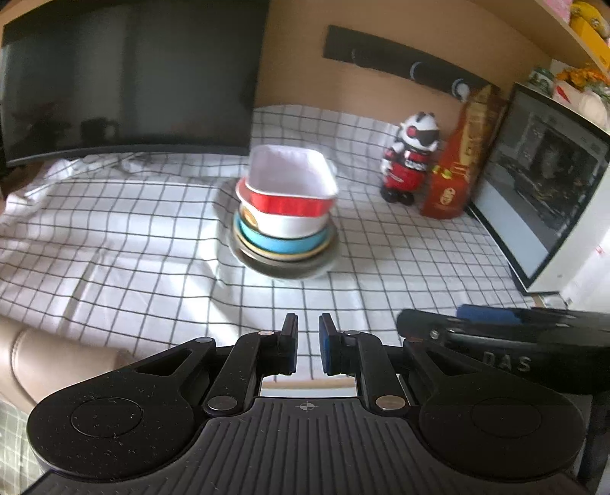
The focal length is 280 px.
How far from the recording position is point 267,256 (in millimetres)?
393

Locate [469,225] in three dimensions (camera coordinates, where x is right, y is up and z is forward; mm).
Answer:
(450, 74, 696)

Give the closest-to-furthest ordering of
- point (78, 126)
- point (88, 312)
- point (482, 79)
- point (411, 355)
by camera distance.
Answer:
point (411, 355)
point (88, 312)
point (78, 126)
point (482, 79)

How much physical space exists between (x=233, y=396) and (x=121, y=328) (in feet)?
1.205

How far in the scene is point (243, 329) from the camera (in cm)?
36.1

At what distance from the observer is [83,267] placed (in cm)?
37.7

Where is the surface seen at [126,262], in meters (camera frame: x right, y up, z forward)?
(-0.302, -0.017, 0.410)

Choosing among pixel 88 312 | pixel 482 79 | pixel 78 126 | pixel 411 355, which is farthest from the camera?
pixel 482 79

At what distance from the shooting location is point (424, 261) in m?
0.551

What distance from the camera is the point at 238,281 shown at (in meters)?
0.430

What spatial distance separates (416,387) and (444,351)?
0.016 metres

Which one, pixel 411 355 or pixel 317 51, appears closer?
pixel 411 355

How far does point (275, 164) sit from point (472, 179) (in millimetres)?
506

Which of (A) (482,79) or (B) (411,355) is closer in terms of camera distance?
(B) (411,355)

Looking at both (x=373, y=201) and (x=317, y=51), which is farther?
(x=373, y=201)

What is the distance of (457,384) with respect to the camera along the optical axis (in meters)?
0.061

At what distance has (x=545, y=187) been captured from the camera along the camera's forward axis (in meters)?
0.466

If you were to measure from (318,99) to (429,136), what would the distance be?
0.903ft

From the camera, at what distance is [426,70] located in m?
0.536

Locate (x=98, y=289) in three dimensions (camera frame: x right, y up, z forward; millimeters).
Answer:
(-328, -58, 359)

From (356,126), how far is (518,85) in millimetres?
470

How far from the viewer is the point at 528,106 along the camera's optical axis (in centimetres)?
47.0

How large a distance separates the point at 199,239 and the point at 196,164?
0.259 m
